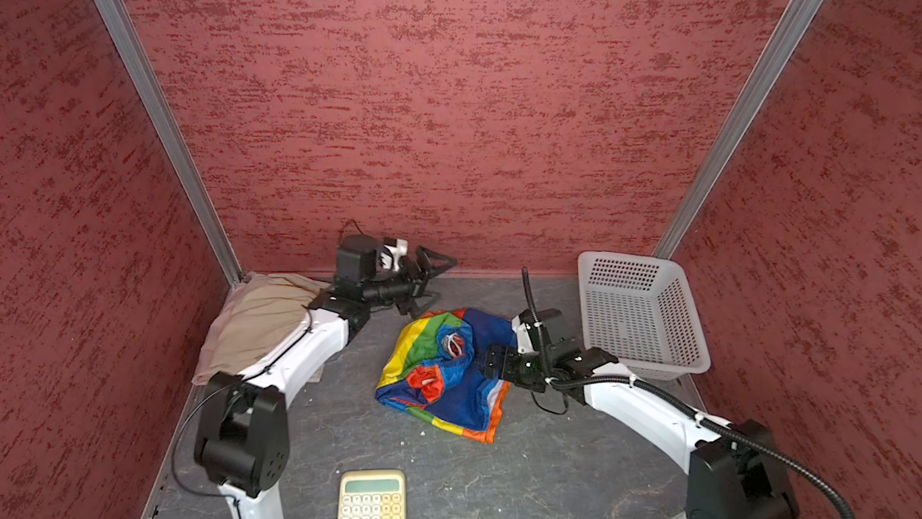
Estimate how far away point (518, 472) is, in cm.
88.8
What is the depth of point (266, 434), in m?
0.48
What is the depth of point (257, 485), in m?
0.49
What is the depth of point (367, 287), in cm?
74.0
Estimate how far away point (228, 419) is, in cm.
54.2
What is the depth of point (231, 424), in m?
0.53
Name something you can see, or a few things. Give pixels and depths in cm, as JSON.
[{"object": "yellow calculator", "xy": [372, 504], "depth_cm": 81.9}]
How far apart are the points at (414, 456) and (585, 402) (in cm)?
40.6
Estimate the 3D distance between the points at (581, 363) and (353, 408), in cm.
53.2
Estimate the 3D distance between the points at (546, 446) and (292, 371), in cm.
61.0
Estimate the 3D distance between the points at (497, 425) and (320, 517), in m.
0.40
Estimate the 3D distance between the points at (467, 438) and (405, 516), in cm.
20.1
